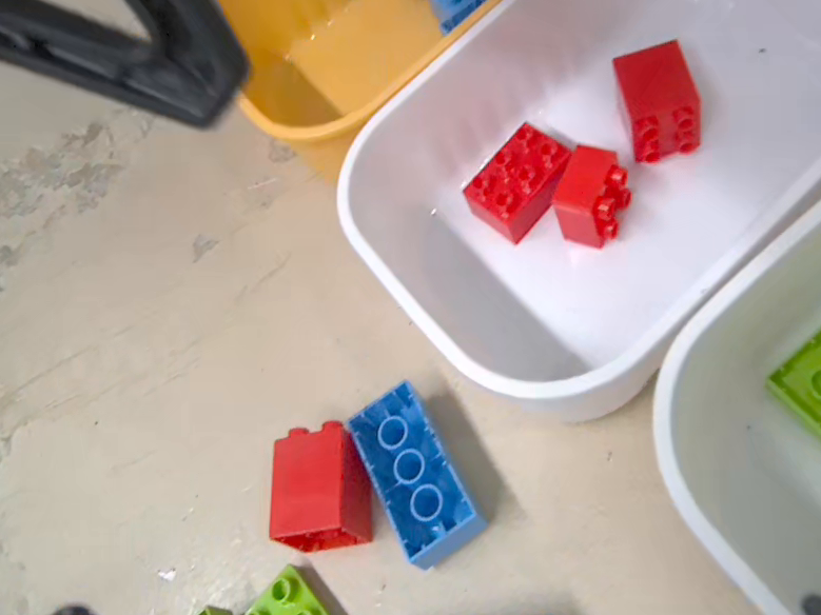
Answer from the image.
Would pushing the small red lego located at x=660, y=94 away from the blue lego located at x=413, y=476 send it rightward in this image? Yes
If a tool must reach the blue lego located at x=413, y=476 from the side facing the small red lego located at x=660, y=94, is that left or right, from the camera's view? Right
